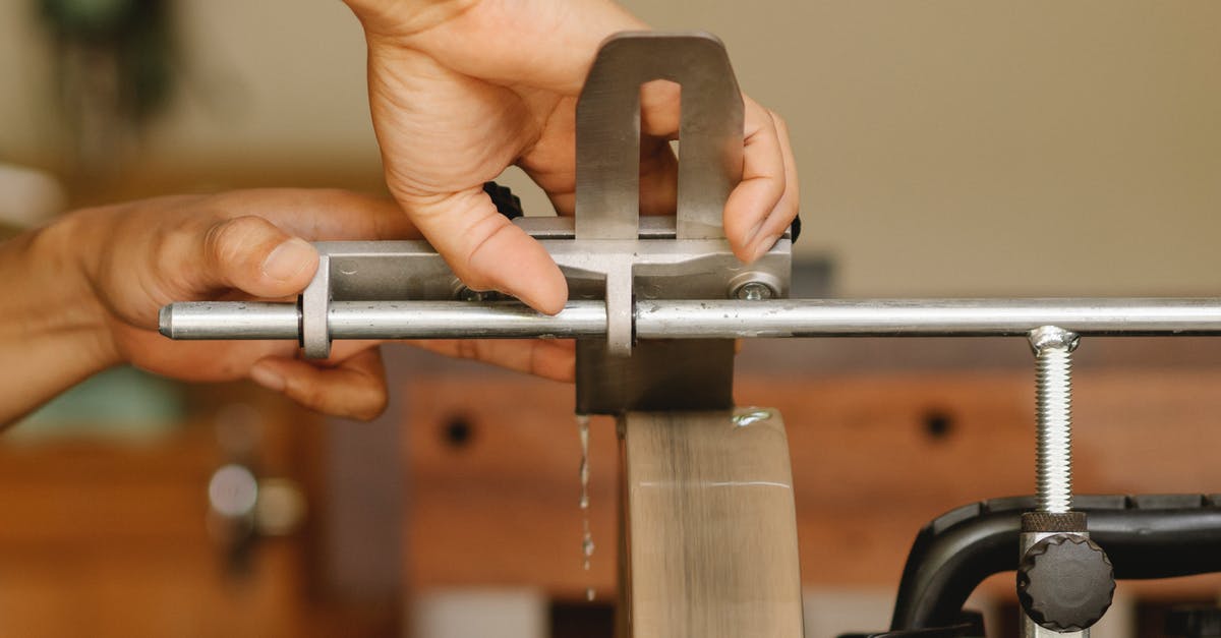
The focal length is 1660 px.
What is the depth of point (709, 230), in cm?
54.7
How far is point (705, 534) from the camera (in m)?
0.539
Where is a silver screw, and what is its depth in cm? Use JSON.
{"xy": [1054, 415], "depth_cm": 51.8}
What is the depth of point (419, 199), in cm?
55.8
